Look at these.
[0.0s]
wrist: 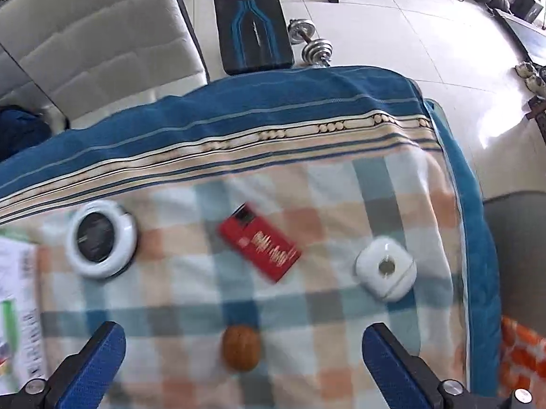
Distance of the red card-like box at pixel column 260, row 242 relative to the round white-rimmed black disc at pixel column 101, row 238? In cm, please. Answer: I'd say 14.0 centimetres.
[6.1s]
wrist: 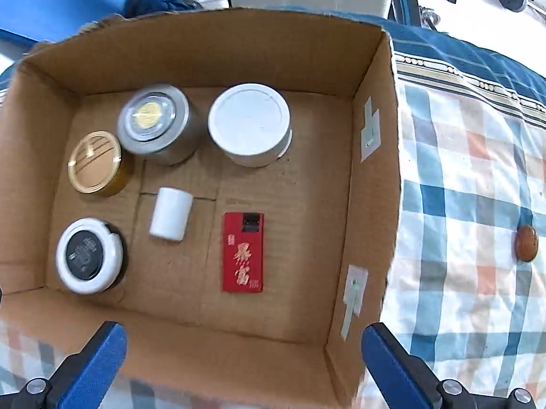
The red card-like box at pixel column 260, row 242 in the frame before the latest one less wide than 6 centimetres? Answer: Yep
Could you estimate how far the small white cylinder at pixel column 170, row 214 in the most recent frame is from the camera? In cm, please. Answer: Looks like 23.9 centimetres.
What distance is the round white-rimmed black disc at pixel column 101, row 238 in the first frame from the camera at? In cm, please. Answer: Looks like 23.9 centimetres.
